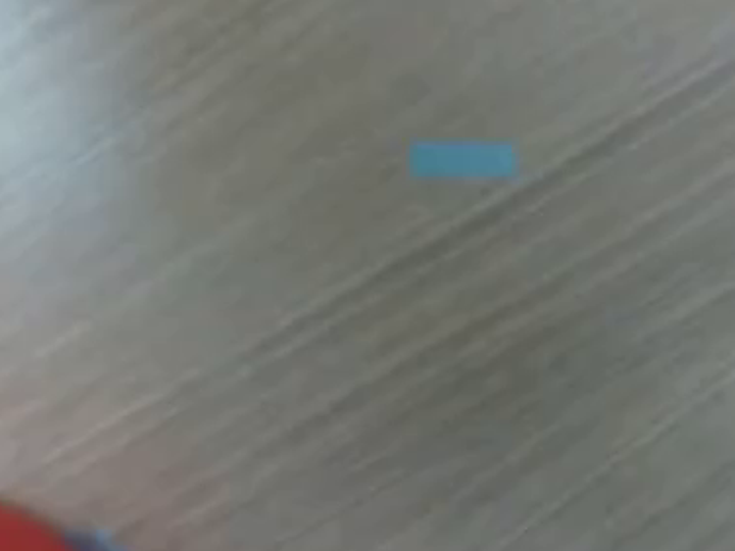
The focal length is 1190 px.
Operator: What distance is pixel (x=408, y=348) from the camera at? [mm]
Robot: 271
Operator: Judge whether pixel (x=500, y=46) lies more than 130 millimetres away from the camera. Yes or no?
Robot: yes
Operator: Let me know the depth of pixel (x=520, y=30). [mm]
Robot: 259
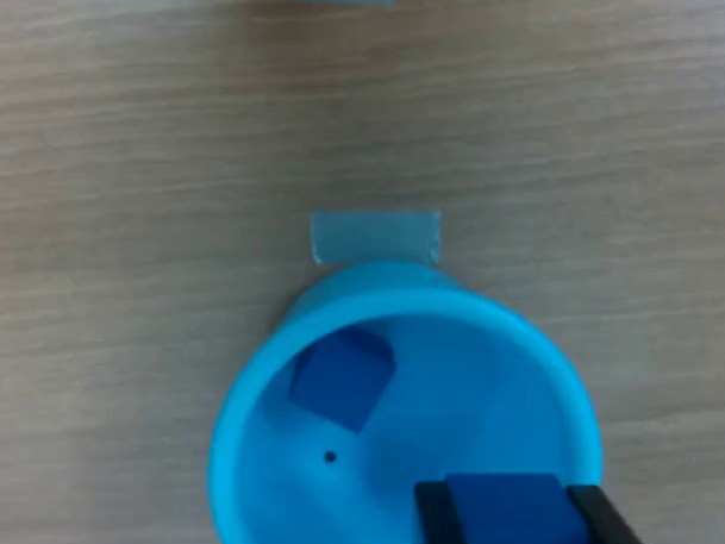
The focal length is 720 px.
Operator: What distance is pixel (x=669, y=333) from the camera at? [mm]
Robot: 259
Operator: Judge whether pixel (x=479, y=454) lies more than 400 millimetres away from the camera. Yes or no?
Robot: no
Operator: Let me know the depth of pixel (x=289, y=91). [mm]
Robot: 235
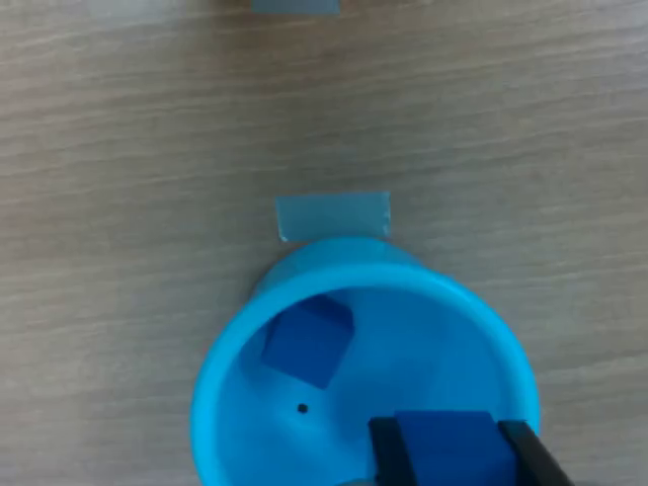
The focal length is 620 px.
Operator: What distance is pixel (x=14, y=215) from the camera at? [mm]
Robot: 235
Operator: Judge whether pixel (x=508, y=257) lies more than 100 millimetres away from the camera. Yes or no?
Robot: yes
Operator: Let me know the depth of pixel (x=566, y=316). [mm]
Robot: 252
